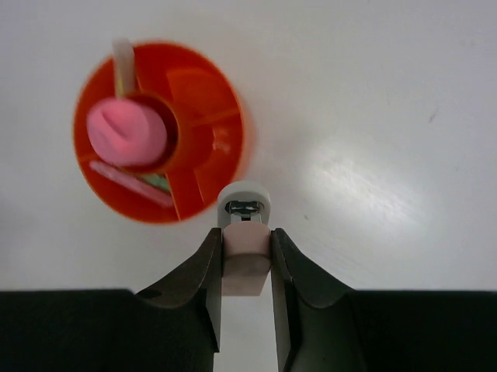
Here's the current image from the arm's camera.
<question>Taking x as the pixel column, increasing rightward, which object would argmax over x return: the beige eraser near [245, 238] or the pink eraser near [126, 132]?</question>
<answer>the beige eraser</answer>
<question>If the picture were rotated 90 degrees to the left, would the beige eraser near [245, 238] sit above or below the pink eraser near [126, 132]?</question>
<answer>above</answer>
